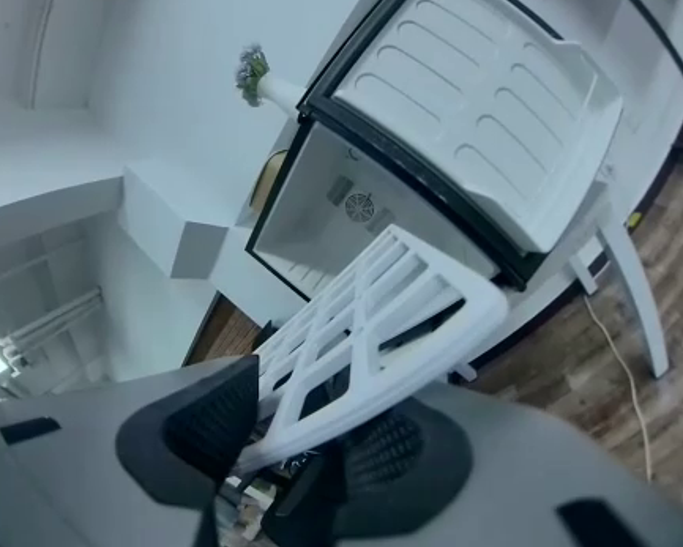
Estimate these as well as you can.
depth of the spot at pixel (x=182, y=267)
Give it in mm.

about 981 millimetres

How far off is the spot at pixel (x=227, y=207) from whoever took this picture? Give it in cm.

about 94.5 centimetres

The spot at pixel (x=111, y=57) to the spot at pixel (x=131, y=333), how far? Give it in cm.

about 246.2 centimetres

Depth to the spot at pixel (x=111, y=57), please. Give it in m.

about 0.653 metres

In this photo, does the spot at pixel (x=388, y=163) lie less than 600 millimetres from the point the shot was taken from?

yes

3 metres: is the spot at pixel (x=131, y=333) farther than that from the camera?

no

